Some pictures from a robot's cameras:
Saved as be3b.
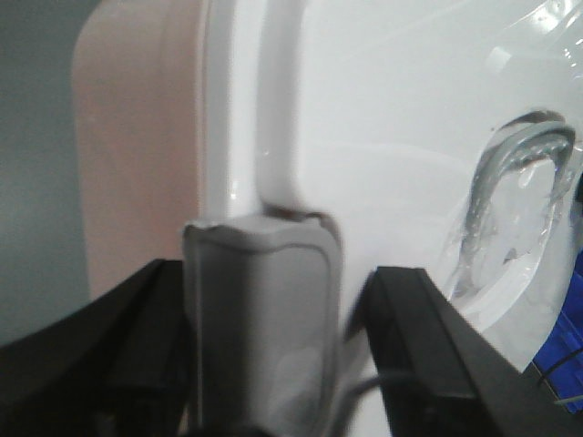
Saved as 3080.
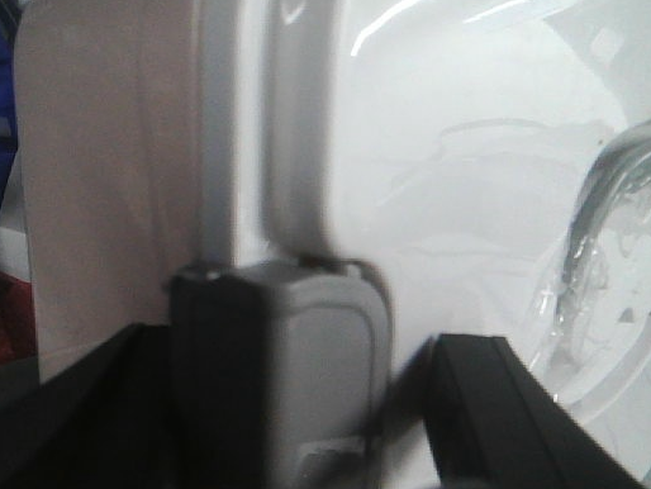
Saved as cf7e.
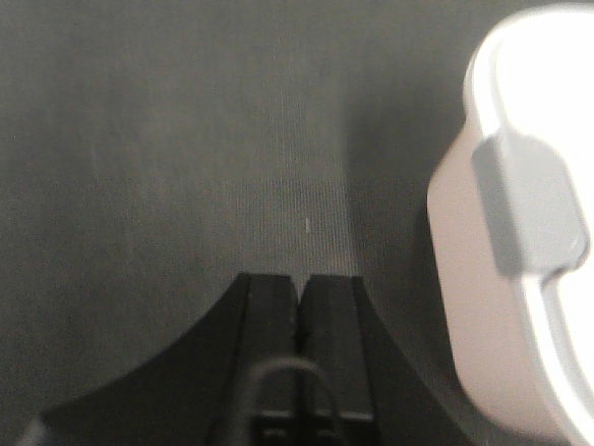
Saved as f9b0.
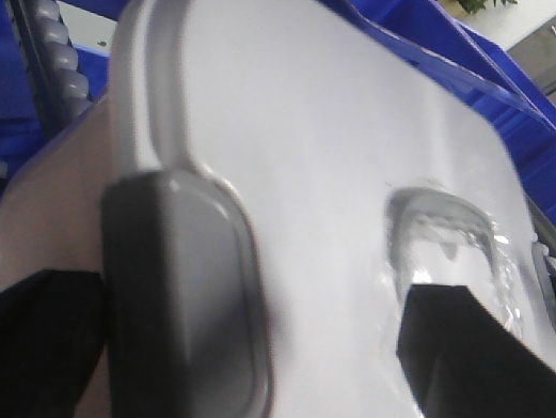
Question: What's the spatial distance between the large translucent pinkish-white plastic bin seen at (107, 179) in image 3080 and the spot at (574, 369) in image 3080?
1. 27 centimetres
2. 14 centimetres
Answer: 2. 14 centimetres

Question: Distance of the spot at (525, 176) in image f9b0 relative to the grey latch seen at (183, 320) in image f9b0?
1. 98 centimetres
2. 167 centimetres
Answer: 1. 98 centimetres

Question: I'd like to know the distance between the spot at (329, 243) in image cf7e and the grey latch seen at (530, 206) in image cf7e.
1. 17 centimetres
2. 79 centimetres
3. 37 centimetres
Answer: 1. 17 centimetres

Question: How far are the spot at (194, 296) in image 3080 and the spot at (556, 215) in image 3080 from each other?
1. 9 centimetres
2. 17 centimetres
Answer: 1. 9 centimetres

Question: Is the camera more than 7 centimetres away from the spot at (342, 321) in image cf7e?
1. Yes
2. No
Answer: 1. Yes

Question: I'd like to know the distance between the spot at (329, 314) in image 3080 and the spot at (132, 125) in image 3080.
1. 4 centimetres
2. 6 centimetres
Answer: 1. 4 centimetres

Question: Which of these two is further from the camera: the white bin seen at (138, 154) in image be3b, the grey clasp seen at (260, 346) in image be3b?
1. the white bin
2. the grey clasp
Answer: 1. the white bin

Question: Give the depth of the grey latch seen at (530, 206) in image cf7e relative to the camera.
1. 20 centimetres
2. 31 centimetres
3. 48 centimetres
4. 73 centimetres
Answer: 1. 20 centimetres

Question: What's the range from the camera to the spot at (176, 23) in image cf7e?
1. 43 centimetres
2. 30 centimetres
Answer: 1. 43 centimetres

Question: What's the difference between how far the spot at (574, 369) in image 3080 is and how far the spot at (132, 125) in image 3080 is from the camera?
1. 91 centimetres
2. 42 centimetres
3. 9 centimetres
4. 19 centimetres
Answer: 3. 9 centimetres

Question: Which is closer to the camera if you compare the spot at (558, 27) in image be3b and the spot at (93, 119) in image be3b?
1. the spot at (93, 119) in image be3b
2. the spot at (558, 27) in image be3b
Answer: 1. the spot at (93, 119) in image be3b

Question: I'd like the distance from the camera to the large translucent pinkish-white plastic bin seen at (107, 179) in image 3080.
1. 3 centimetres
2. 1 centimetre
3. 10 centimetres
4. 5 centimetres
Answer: 3. 10 centimetres

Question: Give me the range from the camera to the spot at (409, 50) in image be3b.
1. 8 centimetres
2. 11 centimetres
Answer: 2. 11 centimetres

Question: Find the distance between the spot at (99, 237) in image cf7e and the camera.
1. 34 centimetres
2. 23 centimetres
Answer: 1. 34 centimetres

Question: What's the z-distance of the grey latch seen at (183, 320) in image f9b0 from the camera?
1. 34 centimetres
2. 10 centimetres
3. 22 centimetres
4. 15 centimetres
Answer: 2. 10 centimetres

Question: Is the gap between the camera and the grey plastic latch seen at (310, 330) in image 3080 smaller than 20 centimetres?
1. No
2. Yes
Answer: 2. Yes

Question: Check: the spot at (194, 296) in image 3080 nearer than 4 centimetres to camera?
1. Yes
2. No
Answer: 2. No

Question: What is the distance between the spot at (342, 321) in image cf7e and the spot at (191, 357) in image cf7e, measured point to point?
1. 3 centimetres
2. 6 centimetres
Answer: 1. 3 centimetres

